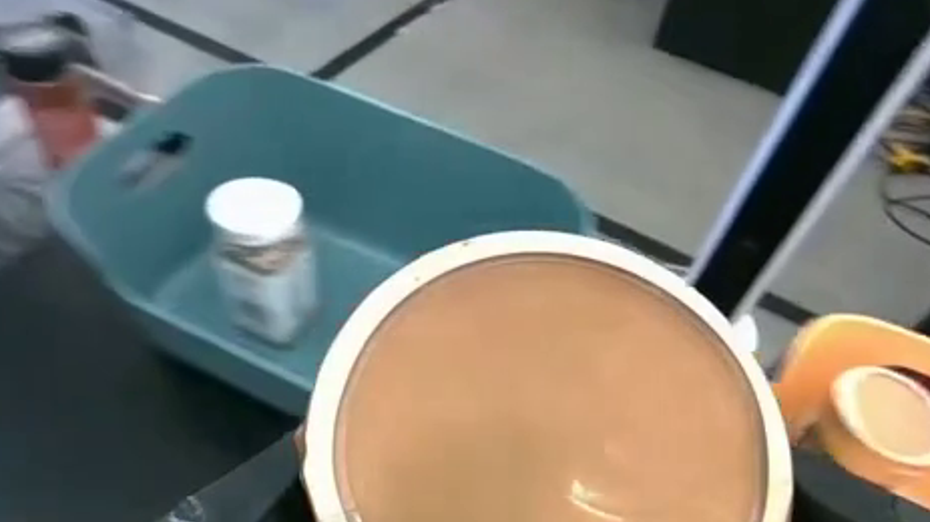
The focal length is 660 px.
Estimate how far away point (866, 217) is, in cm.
205.2
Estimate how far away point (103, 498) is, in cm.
37.4
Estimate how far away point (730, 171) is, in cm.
210.2
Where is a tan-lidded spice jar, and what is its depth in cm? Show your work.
Position in the image: (547, 454)
Edge pixels: (302, 467), (792, 467)
Apparent span = 792 − 302 = 490 px
True span ≈ 5.7 cm
Depth = focal length × true span / apparent span = 660 × 5.7 / 490 = 7.7 cm
